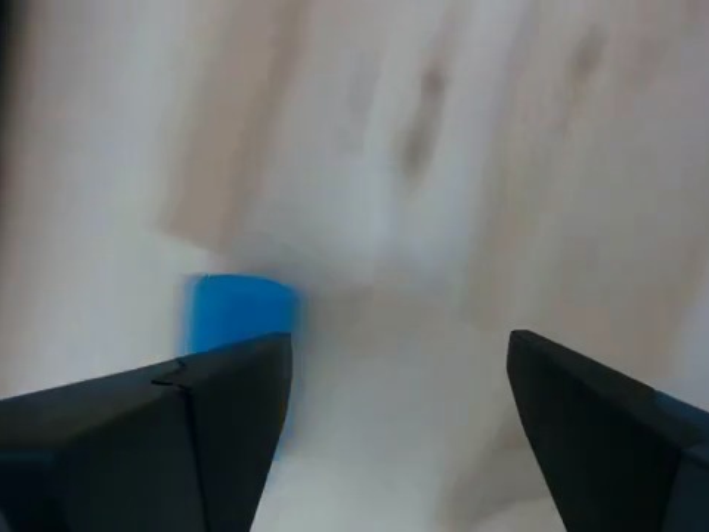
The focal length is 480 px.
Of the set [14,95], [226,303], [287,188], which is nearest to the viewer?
[226,303]

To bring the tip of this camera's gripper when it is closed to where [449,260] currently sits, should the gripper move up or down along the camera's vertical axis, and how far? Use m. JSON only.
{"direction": "up", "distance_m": 0.022}

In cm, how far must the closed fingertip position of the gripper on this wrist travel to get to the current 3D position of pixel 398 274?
2.9

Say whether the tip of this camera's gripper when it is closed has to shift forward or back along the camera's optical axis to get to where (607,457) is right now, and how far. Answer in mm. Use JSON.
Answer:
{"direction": "back", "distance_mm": 40}

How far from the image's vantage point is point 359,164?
132 millimetres

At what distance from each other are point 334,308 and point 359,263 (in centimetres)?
1.5

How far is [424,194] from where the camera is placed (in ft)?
0.421

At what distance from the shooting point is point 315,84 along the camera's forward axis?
133 millimetres

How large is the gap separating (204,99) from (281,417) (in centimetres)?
9.7

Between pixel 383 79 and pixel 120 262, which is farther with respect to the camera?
pixel 120 262

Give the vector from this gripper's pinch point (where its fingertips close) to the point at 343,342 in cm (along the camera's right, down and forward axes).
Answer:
(-1.3, 0.2, 2.9)

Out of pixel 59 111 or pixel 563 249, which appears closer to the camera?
pixel 563 249

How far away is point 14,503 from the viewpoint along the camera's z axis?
0.119 feet

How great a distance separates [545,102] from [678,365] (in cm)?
7.3

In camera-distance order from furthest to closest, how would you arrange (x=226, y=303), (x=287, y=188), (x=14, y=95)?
(x=14, y=95), (x=287, y=188), (x=226, y=303)

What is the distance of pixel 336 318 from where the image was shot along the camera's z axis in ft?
0.454

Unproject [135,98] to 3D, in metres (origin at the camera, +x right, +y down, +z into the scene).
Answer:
(-0.068, -0.052, 0.148)

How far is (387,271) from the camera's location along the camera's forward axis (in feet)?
0.436

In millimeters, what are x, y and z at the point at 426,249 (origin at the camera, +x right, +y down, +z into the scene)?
(19, -5, 130)

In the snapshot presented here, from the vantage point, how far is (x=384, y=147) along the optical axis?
13.0 centimetres

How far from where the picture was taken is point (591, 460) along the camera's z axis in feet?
0.243

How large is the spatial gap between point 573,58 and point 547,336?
0.069 metres

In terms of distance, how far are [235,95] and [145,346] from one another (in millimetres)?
85

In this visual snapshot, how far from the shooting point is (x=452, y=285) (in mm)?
129

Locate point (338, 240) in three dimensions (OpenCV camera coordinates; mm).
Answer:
(-4, -7, 136)

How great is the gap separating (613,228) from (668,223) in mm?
12

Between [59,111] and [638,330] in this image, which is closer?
[638,330]
